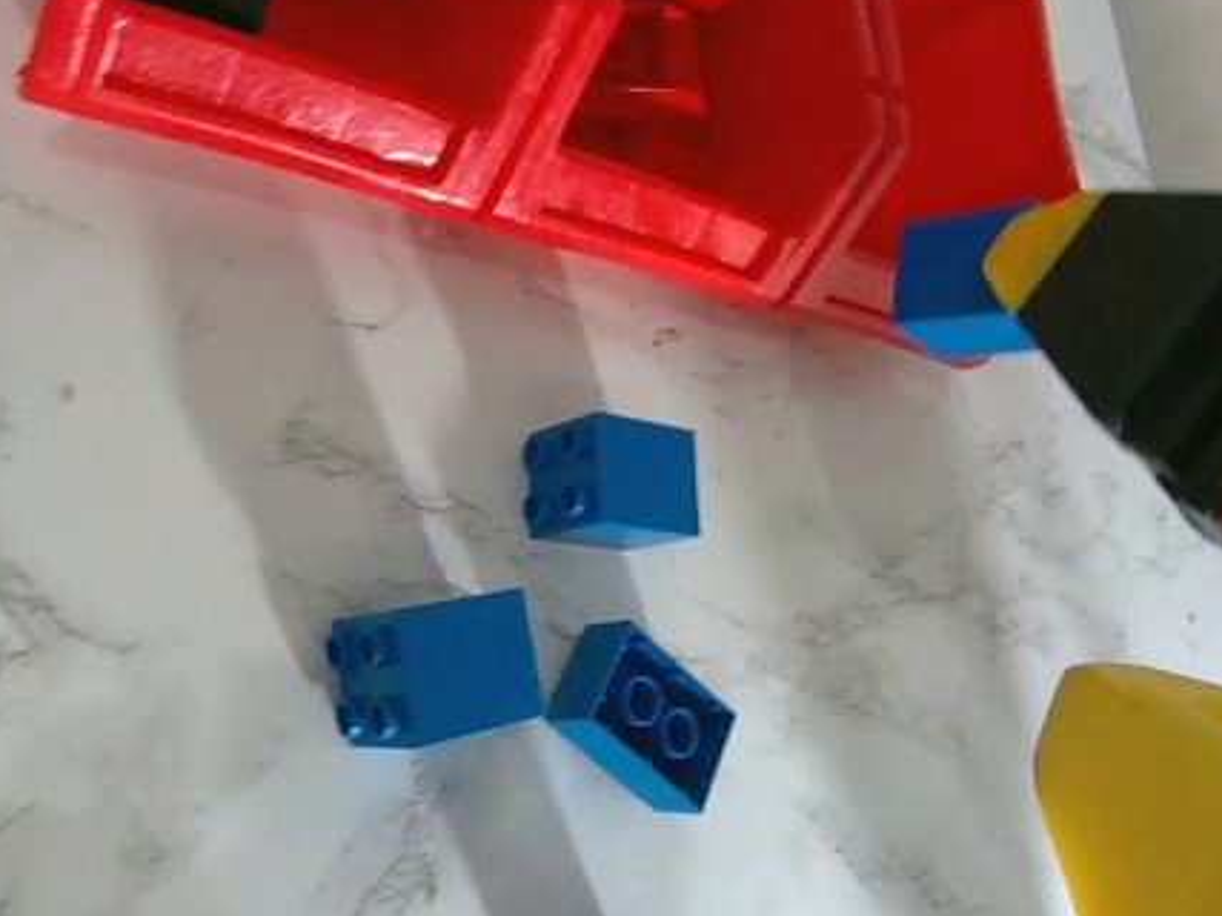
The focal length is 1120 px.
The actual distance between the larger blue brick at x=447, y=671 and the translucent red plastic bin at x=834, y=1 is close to 0.246 m.
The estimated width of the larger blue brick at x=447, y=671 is 0.031 m.
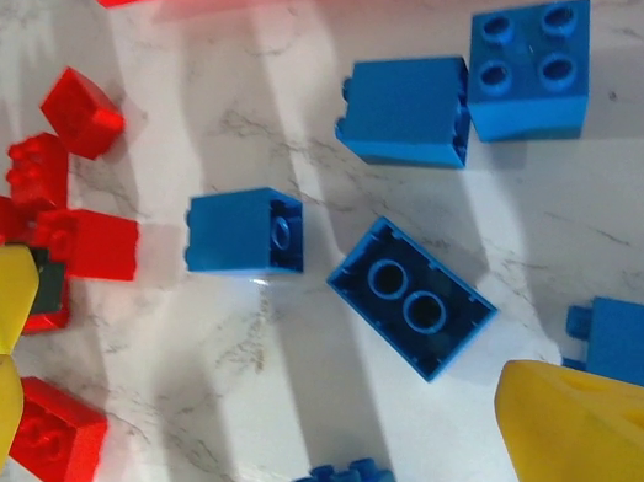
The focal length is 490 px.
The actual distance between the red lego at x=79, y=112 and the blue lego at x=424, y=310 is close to 0.208 m.
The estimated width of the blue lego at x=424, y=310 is 0.031 m.
